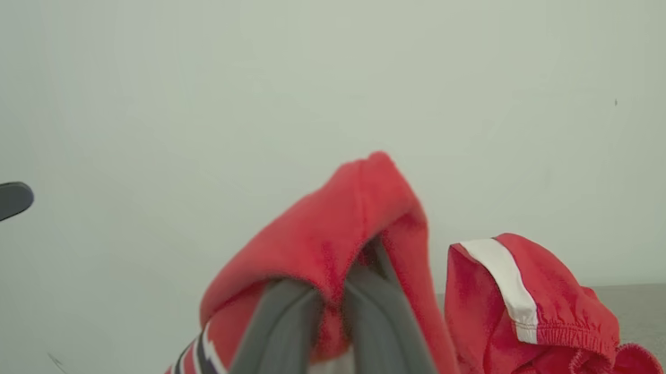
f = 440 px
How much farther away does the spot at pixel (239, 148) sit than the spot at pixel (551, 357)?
24.2 cm
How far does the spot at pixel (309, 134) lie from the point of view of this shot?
60.3 cm
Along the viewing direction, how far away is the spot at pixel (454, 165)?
62.0 cm
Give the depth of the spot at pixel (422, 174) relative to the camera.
62.2 cm
